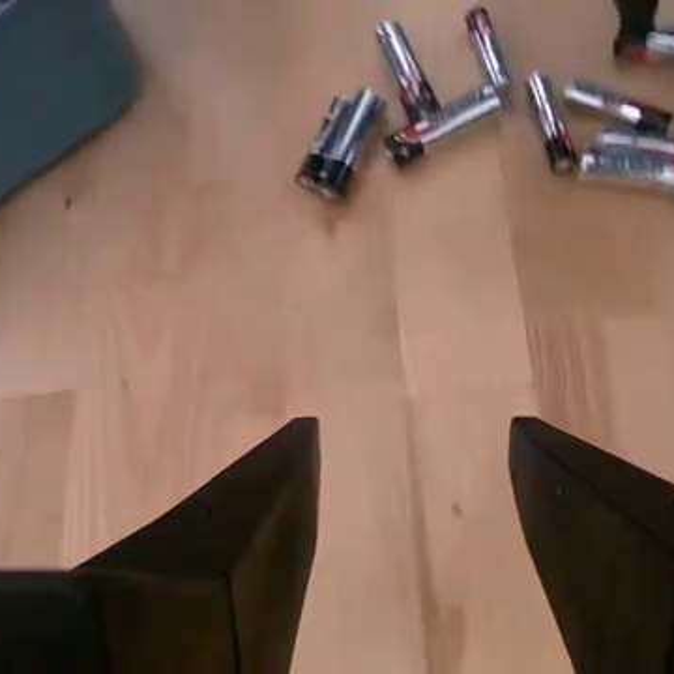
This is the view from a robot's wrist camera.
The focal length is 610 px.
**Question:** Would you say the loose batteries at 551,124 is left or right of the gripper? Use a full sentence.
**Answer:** To grasp the loose batteries at 551,124, the jaws have to slide right.

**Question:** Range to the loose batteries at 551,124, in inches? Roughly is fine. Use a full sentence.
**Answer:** From the viewpoint of this photo, the loose batteries at 551,124 is 10 inches away.

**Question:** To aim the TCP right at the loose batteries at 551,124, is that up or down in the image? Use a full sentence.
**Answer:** In my own camera frame, to point at the loose batteries at 551,124 I have to go up.

